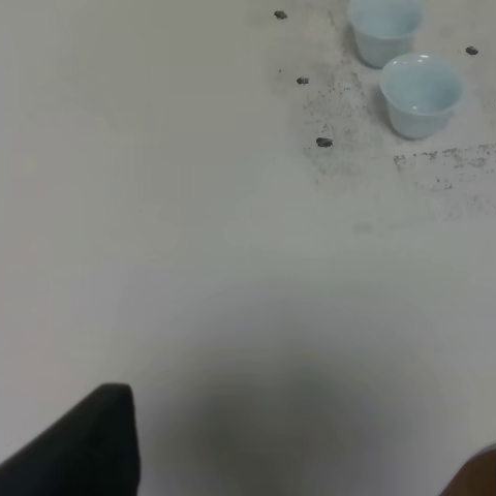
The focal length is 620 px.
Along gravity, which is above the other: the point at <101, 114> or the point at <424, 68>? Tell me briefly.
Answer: It's the point at <424, 68>.
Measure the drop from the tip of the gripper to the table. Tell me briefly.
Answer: The tips are 185 millimeters up.
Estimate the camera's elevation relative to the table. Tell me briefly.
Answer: The camera is at 304 millimeters.
